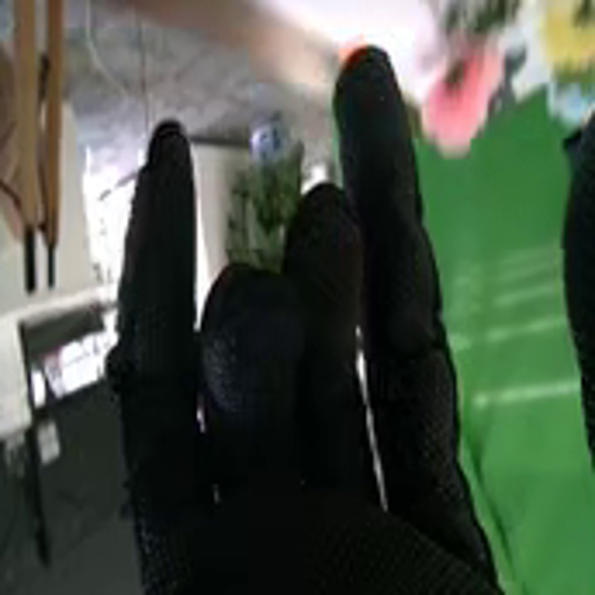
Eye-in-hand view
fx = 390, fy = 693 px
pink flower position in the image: 465,91
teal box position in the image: not in the image
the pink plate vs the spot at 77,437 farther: no pink plate in this image
